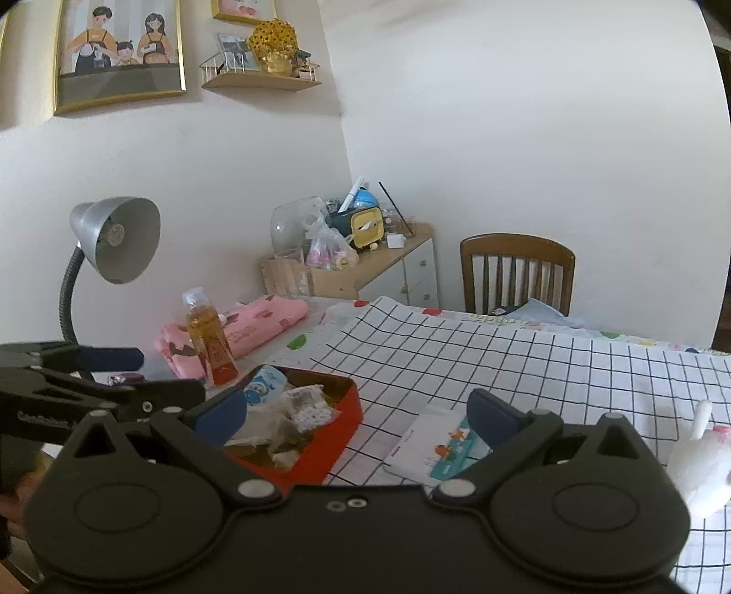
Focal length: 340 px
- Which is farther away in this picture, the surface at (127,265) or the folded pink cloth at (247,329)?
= folded pink cloth at (247,329)
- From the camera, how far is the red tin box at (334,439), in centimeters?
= 40.1
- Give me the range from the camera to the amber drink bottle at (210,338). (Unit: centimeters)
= 57.7
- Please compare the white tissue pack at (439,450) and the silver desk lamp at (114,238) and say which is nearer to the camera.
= white tissue pack
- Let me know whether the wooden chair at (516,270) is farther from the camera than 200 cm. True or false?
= False
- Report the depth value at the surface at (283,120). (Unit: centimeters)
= 104.7
